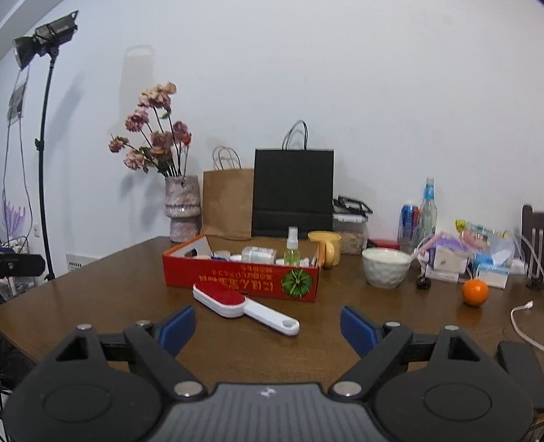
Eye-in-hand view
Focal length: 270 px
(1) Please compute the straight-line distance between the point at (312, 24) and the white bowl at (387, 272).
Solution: It's about 93.0 cm.
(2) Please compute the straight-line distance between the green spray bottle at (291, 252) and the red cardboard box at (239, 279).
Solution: It's about 11.7 cm.
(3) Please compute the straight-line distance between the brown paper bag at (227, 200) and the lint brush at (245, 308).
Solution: It's about 56.6 cm.
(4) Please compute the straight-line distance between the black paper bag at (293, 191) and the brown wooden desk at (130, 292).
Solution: It's about 55.5 cm.
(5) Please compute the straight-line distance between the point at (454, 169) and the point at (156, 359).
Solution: It's about 105.1 cm.
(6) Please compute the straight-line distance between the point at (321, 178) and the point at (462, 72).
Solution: It's about 74.8 cm.
